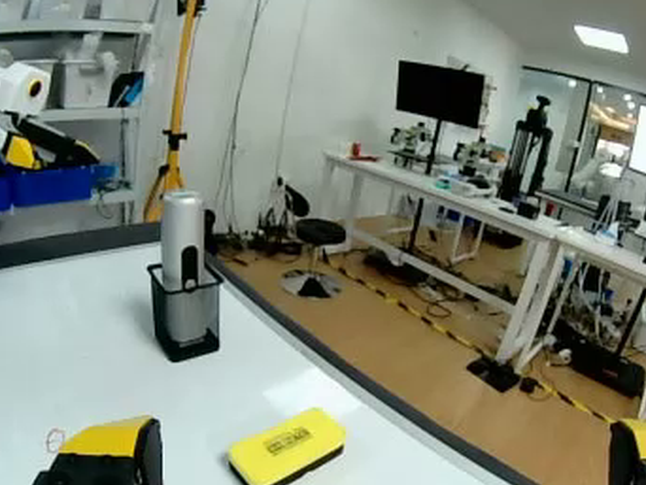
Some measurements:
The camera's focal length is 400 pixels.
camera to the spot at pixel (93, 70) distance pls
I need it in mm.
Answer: 1522 mm
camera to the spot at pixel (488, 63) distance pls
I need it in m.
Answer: 4.430 m
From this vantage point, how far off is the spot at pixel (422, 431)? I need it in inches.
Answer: 15.2 in
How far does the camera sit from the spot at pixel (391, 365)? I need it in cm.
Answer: 177.8 cm
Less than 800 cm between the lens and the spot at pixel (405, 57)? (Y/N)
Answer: Y
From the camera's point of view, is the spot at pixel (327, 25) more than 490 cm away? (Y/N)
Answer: N
